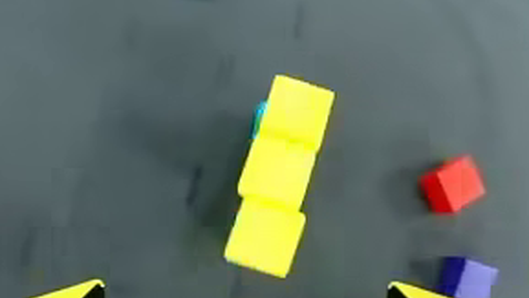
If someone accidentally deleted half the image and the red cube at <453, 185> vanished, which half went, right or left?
right
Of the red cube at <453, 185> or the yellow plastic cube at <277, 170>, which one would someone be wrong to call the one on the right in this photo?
the yellow plastic cube
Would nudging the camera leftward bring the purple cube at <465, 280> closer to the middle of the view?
no
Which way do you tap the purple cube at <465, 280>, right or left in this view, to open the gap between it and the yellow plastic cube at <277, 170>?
right
